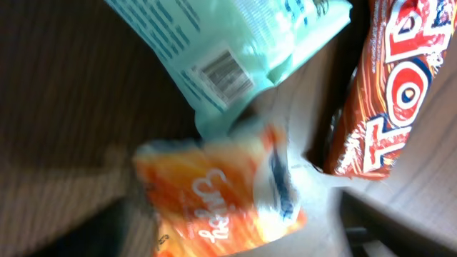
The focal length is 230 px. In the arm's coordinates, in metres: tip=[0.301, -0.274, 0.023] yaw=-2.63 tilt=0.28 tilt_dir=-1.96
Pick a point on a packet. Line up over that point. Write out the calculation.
Packet: pixel (413, 23)
Spot straight below the gripper: (225, 212)
Gap right in the image ≈ 0.091 m
Gap up in the image ≈ 0.078 m
Image right, in the arm's axes = (cos(yaw), sin(yaw)) = (cos(-2.63), sin(-2.63)) = (-0.872, -0.490)
Image up, in the arm's axes = (-sin(yaw), cos(yaw)) = (0.490, -0.872)
Move = gap right × image right + gap up × image up = 0.091 × (-0.872, -0.490) + 0.078 × (0.490, -0.872) = (-0.041, -0.113) m
New position = tip + move = (0.301, -0.274) + (-0.041, -0.113) = (0.260, -0.387) m
Distance to move = √((-0.041)² + (-0.113)²) = 0.120 m
Lined up before the move (within 0.02 m)? 0.120 ≥ 0.02, so no
